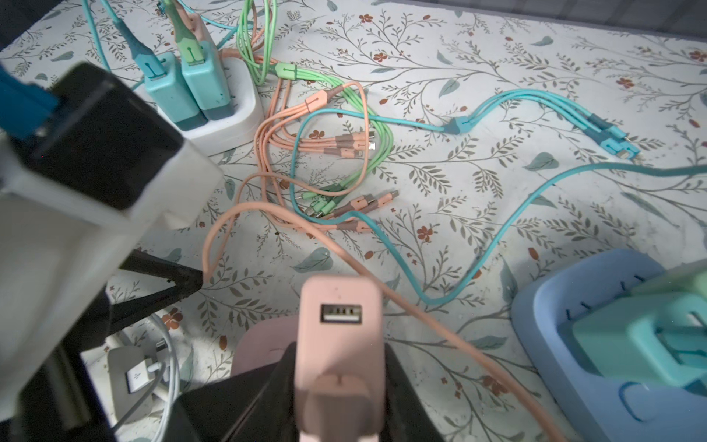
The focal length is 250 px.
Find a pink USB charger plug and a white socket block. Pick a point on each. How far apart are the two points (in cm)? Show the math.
Pink USB charger plug: pixel (339, 306), depth ~ 7.5 cm
White socket block: pixel (232, 126), depth ~ 23.8 cm
Offset across the image ~ 14.7 cm
Depth offset = 23.8 - 7.5 = 16.3 cm
Straight-line distance = sqrt(offset across the image**2 + depth offset**2) = sqrt(14.7**2 + 16.3**2) = 21.9 cm
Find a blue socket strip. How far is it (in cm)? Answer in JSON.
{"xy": [544, 306], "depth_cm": 15.7}
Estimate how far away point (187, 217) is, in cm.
9.5
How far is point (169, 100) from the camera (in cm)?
20.6
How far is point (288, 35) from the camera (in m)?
0.33
